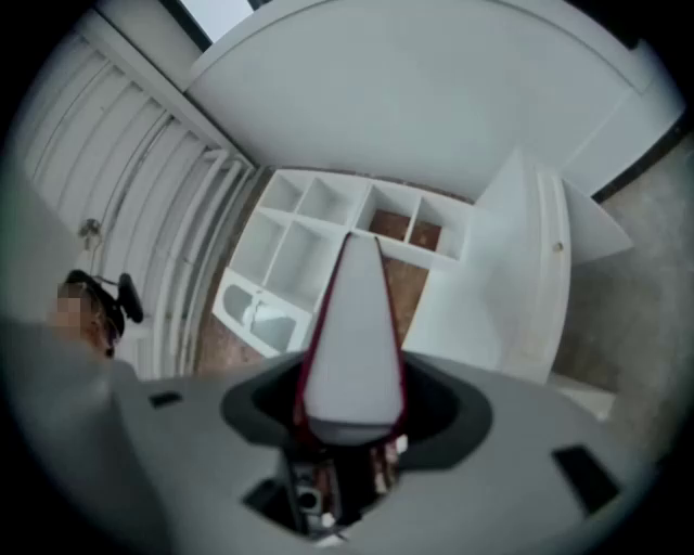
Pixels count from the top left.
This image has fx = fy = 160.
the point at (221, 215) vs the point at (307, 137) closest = point at (307, 137)
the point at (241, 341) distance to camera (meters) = 1.06
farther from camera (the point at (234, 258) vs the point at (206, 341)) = point at (206, 341)
